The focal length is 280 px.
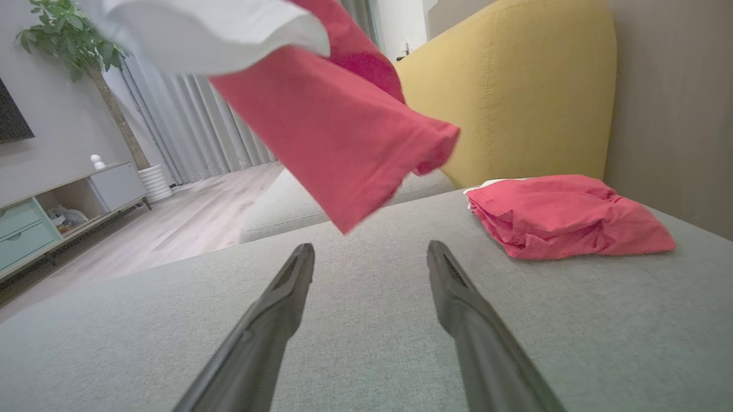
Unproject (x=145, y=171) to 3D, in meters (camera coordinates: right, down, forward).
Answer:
(-2.289, -0.583, 2.850)

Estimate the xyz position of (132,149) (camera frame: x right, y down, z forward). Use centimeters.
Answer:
(-244.0, -82.1, 285.8)

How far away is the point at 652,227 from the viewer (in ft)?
0.831

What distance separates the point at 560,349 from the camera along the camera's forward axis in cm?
19.5

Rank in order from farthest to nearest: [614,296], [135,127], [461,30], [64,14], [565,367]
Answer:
[135,127]
[64,14]
[461,30]
[614,296]
[565,367]

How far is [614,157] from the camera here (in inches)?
24.76

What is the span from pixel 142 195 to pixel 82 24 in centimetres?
150.4

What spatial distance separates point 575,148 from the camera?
0.604 metres

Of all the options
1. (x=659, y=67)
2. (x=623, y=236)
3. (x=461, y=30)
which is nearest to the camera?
(x=623, y=236)

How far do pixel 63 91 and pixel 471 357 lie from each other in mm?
3847

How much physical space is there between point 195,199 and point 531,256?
304.5cm

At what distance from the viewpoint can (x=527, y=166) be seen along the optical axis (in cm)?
61.1

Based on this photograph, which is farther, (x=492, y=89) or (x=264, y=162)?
(x=264, y=162)

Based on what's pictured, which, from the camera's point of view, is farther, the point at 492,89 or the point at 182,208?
the point at 182,208

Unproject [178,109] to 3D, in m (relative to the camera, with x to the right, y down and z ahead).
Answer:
(-2.295, -1.459, 3.376)

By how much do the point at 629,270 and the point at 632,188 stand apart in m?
0.524

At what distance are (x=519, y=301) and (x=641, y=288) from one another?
9.9cm

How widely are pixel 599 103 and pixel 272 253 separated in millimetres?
705

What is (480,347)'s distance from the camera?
0.067 m

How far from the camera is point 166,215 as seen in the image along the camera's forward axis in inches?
93.41

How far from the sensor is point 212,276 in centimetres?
38.0

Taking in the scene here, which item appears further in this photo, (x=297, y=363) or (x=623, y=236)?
(x=623, y=236)

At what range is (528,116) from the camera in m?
0.567
